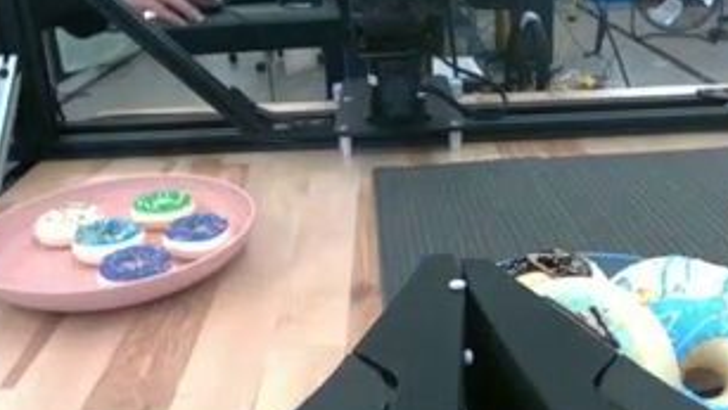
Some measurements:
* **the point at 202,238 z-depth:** 545 mm.
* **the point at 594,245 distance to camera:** 539 mm.
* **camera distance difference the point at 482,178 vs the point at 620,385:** 604 mm.
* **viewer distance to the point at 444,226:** 583 mm.
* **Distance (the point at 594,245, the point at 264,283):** 229 mm.
